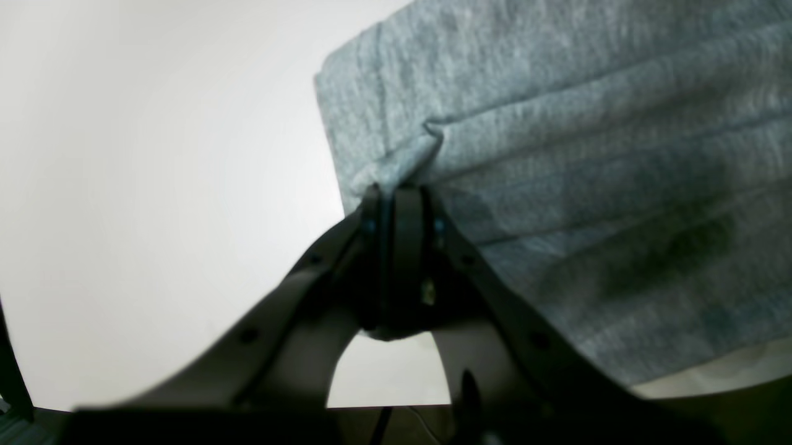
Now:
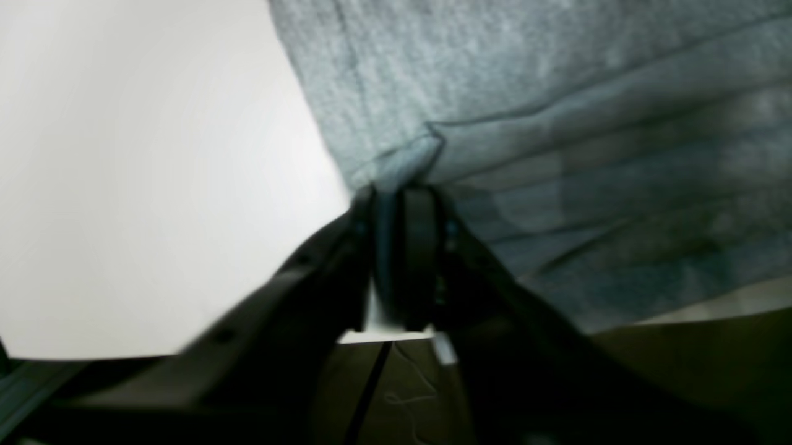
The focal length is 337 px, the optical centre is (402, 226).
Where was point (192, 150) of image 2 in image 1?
[245, 224]
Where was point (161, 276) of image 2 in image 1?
[197, 330]
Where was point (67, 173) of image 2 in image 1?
[124, 235]
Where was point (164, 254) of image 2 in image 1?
[203, 310]
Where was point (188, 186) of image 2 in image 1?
[236, 253]
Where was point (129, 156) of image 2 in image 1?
[185, 225]
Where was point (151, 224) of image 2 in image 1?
[195, 283]
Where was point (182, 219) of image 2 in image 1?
[225, 281]
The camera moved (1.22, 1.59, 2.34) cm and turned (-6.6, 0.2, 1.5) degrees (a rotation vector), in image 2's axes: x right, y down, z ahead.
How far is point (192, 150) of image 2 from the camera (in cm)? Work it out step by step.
Same point in image 1: (245, 224)
Lens distortion: small
Corrected for the turn = (245, 224) rotated by (6.6, -0.2, -1.5) degrees = (242, 189)
Parallax in x = 242 - 192 = 50 px
Pixels from centre = 242 - 402 = -160 px
Depth = (focal length * move right - pixels from centre * move ahead) / parallax = (337 * 1.22 - (-160) * 2.34) / 50 = (411.14 - (-374.4)) / 50 = 785.54 / 50 = 15.7 cm
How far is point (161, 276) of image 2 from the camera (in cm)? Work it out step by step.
Same point in image 1: (197, 330)
Lens distortion: small
Corrected for the turn = (197, 330) rotated by (6.6, -0.2, -1.5) degrees = (204, 294)
Parallax in x = 204 - 161 = 43 px
Pixels from centre = 204 - 402 = -198 px
Depth = (focal length * move right - pixels from centre * move ahead) / parallax = (337 * 1.22 - (-198) * 2.34) / 43 = (411.14 - (-463.32)) / 43 = 874.46 / 43 = 20.3 cm
